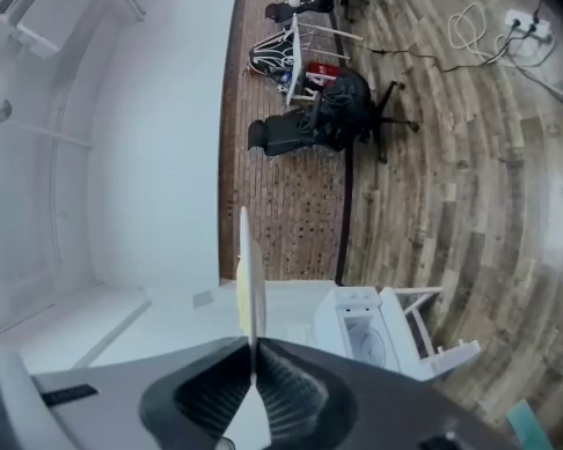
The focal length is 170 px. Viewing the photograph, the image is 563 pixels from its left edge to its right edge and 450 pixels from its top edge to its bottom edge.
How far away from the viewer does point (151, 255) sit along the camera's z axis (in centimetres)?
152.3

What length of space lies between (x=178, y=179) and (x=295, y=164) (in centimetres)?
122.0

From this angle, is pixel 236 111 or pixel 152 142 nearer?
pixel 152 142

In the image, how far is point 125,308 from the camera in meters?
1.095

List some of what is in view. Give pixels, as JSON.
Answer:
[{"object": "plate", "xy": [246, 287]}]

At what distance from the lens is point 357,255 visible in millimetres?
1770

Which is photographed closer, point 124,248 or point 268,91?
point 124,248

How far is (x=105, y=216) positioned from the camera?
1418 millimetres

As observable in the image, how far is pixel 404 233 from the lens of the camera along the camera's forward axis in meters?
1.187

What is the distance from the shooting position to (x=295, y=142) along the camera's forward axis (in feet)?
4.493

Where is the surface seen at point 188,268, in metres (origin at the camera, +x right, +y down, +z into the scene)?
(-0.956, 0.442, 1.595)

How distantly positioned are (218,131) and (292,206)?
108.4 cm

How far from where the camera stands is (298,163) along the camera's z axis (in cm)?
188.2

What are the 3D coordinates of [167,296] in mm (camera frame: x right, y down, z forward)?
(-1120, 696, 1405)

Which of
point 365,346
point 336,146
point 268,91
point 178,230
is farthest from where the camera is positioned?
point 268,91

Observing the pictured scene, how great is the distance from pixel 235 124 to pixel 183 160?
0.691 metres

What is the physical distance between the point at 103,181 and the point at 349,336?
271.0 cm

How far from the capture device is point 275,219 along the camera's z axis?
187.9 centimetres
